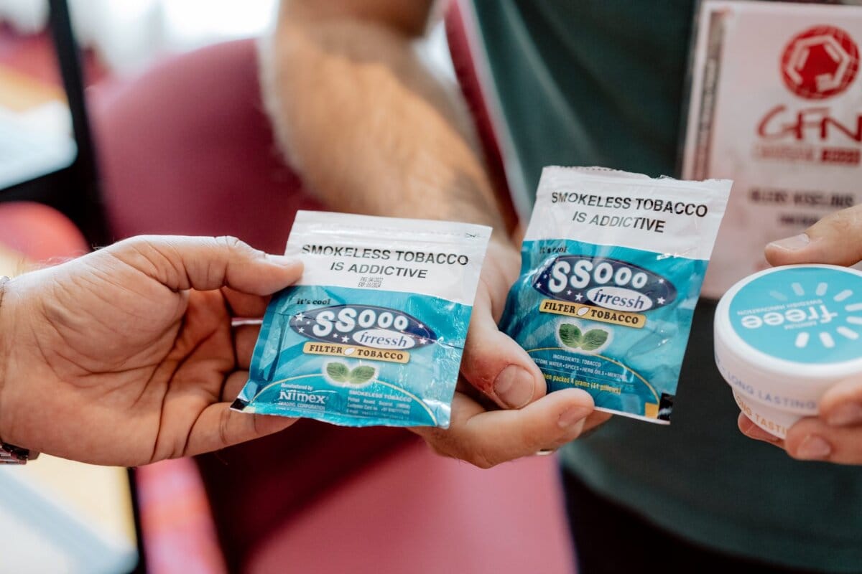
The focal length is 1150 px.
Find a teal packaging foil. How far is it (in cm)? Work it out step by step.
Pixel: (369, 322)
Opposite edges: (253, 412), (483, 227)
Size in pixels = √((483 - 253)² + (412 - 227)²) = 295 px
Real size ≈ 14.3 cm
Distance = focal length × real size / size in pixels = 1150 × 14.3 / 295 = 55.7 cm
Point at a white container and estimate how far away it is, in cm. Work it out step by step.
Pixel: (766, 415)
Opposite edges: (733, 397), (789, 427)
Size in pixels = √((789 - 733)² + (427 - 397)²) = 64 px
Real size ≈ 2.7 cm
Distance = focal length × real size / size in pixels = 1150 × 2.7 / 64 = 48.5 cm
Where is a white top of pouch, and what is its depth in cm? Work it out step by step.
Pixel: (629, 211)
Opposite edges: (536, 202), (720, 218)
Size in pixels = √((720 - 536)² + (218 - 202)²) = 185 px
Real size ≈ 8.9 cm
Distance = focal length × real size / size in pixels = 1150 × 8.9 / 185 = 55.3 cm
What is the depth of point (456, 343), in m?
0.542
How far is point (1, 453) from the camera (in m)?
0.552
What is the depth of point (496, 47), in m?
0.681
